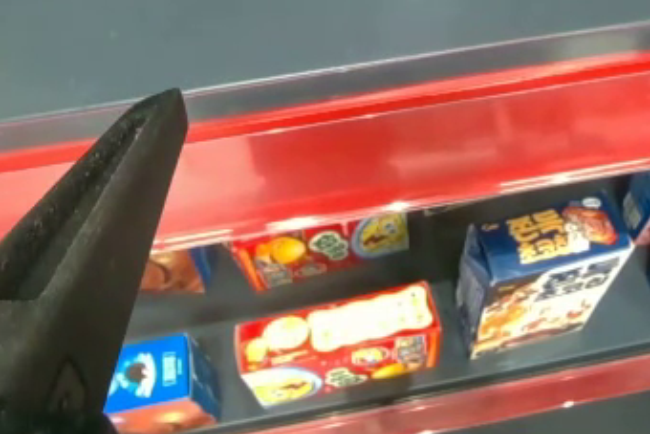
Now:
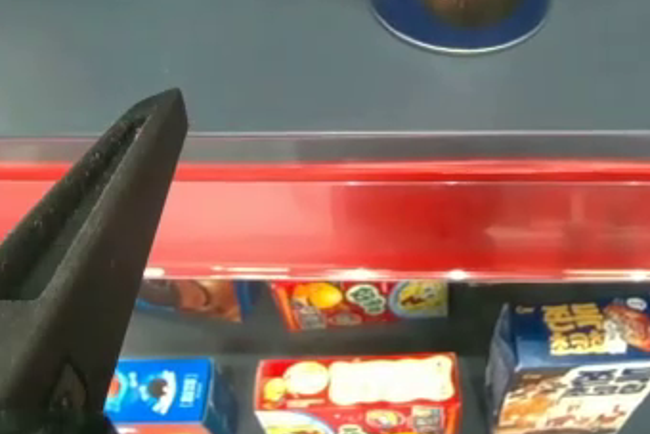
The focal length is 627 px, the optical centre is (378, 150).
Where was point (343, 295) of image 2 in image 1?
[305, 246]
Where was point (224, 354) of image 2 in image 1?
[196, 326]
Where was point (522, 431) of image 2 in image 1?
[499, 341]
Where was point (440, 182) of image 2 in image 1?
[430, 105]
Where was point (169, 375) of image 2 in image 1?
[145, 358]
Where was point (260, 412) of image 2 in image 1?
[246, 374]
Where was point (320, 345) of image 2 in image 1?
[290, 299]
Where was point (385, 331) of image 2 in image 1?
[351, 274]
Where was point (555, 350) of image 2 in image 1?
[525, 259]
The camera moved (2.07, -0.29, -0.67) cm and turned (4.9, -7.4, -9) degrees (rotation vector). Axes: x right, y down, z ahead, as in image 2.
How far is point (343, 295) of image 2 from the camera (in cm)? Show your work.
In image 1: (305, 246)
Lens distortion: small
With the camera's turn undone = (305, 246) rotated by (-4.9, 7.4, 9) degrees = (367, 294)
Parallax in x = 367 - 343 = 24 px
Pixels from centre = 367 - 378 = -11 px
Depth = (focal length * move right - pixels from centre * move ahead) / parallax = (627 * 2.07 - (-11) * (-0.67)) / 24 = (1297.89 - 7.37) / 24 = 1290.52 / 24 = 53.8 cm
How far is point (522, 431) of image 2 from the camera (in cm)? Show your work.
In image 1: (499, 341)
Lens distortion: small
With the camera's turn undone = (499, 341) rotated by (-4.9, 7.4, 9) degrees = (552, 433)
Parallax in x = 552 - 522 = 30 px
Pixels from centre = 552 - 378 = 174 px
Depth = (focal length * move right - pixels from centre * move ahead) / parallax = (627 * 2.07 - 174 * (-0.67)) / 30 = (1297.89 - (-116.58)) / 30 = 1414.47 / 30 = 47.1 cm
